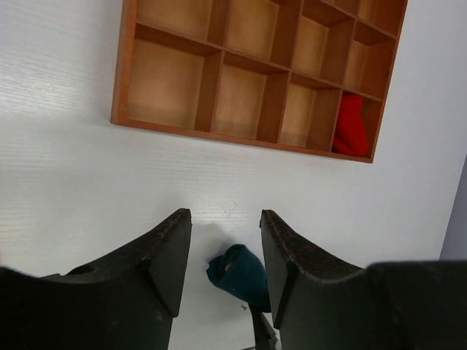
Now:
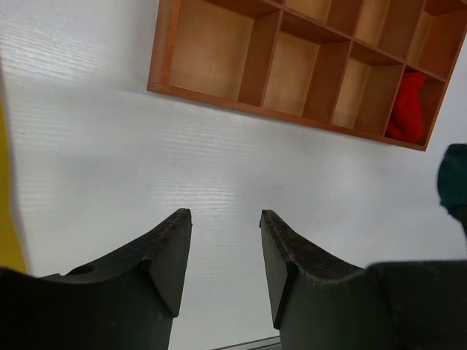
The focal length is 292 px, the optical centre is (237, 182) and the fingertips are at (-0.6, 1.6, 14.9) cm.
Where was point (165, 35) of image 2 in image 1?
[120, 77]
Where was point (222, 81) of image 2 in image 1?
[179, 112]
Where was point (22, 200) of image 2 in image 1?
out of view
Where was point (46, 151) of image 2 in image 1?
[20, 181]
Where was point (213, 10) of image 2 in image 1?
[166, 52]
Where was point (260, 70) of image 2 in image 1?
[209, 102]
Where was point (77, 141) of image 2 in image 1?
[49, 170]
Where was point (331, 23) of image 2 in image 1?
[274, 57]
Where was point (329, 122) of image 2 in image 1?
[277, 143]
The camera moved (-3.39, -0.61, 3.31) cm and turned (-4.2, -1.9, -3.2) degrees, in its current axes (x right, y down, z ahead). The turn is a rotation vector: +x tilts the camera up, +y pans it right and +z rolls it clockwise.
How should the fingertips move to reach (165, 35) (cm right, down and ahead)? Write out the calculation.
In image 1: (120, 77)
Lens distortion: small
Without the rotation = (120, 77) rotated by (4.2, 1.9, 3.2) degrees = (134, 47)
Disparity in x = 134 - 165 = -31 px
Pixels from centre = 134 - 237 = -103 px
Depth = (focal length * move right - pixels from centre * move ahead) / disparity = (292 * (-3.39) - (-103) * 3.31) / (-31) = (-989.88 - (-340.93)) / (-31) = -648.95 / (-31) = 20.9 cm
Right of the camera = (x - centre x) * depth / focal length = (165 - 237) * 20.9 / 292 = -5.2 cm
Down from the camera = (y - centre y) * depth / focal length = (35 - 182) * 20.9 / 292 = -10.5 cm
From the fingertips = (right, down, depth) - fingertips = (-5.2, -10.5, 20.9) - (-0.6, 1.6, 14.9) = (-4.6, -12.1, 6.0) cm
Between the fingers? no
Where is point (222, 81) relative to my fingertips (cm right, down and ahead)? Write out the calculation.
In image 1: (179, 112)
Lens distortion: small
Without the rotation = (179, 112) rotated by (4.2, 1.9, 3.2) degrees = (193, 86)
Disparity in x = 193 - 222 = -29 px
Pixels from centre = 193 - 237 = -44 px
Depth = (focal length * move right - pixels from centre * move ahead) / disparity = (292 * (-3.39) - (-44) * 3.31) / (-29) = (-989.88 - (-145.64)) / (-29) = -844.24 / (-29) = 29.1 cm
Right of the camera = (x - centre x) * depth / focal length = (222 - 237) * 29.1 / 292 = -1.5 cm
Down from the camera = (y - centre y) * depth / focal length = (81 - 182) * 29.1 / 292 = -10.1 cm
From the fingertips = (right, down, depth) - fingertips = (-1.5, -10.1, 29.1) - (-0.6, 1.6, 14.9) = (-0.9, -11.7, 14.2) cm
Between the fingers? no
